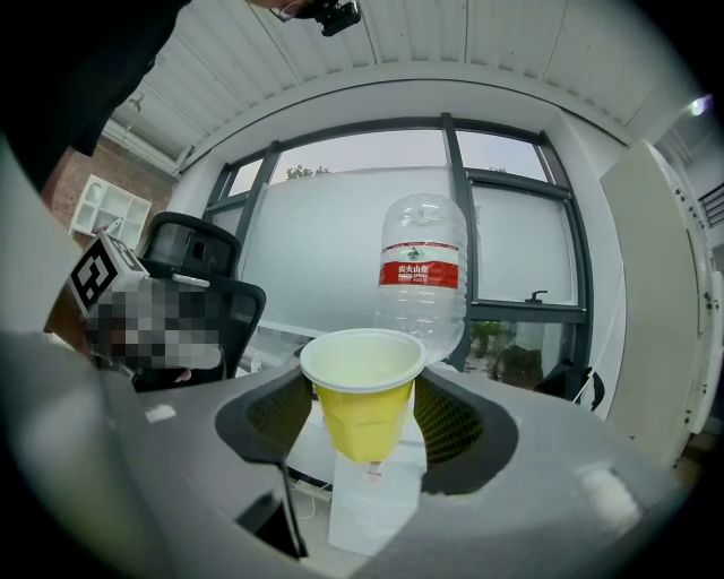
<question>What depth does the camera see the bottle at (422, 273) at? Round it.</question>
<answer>It's 0.34 m away.</answer>
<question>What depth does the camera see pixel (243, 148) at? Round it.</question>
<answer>It's 1.42 m away.</answer>
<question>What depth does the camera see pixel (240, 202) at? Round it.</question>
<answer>It's 1.36 m away.</answer>
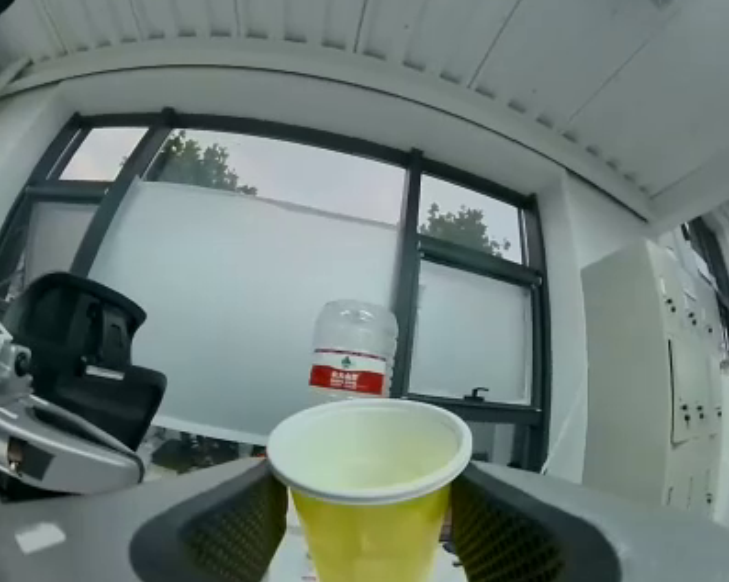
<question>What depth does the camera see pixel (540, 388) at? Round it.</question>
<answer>It's 1.28 m away.</answer>
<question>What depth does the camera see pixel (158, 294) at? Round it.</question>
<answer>It's 1.16 m away.</answer>
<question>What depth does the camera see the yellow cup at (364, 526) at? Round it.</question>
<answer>It's 0.08 m away.</answer>
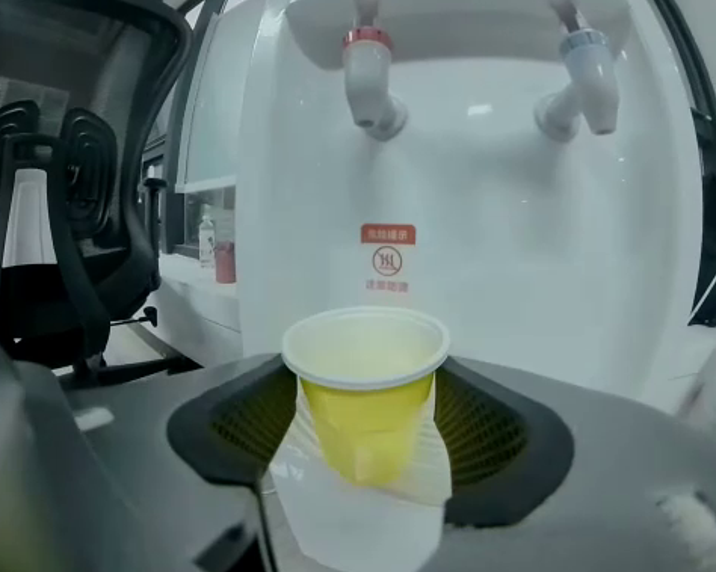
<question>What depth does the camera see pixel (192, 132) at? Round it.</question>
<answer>It's 0.94 m away.</answer>
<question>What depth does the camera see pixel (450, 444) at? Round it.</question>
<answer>It's 0.08 m away.</answer>
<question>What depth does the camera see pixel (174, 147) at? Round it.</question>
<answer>It's 0.93 m away.</answer>
